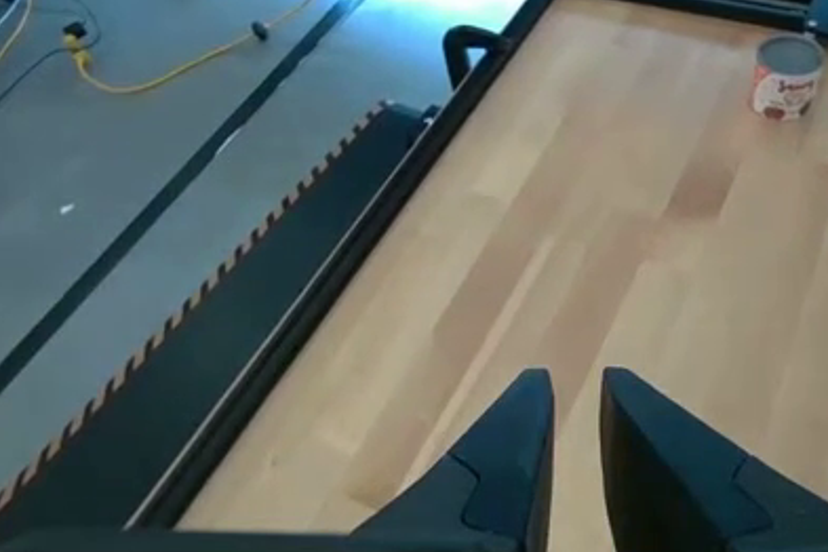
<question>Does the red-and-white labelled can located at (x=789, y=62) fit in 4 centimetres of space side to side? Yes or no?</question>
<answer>No</answer>
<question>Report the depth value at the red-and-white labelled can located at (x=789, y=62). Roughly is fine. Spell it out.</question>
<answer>Sixty-six centimetres</answer>
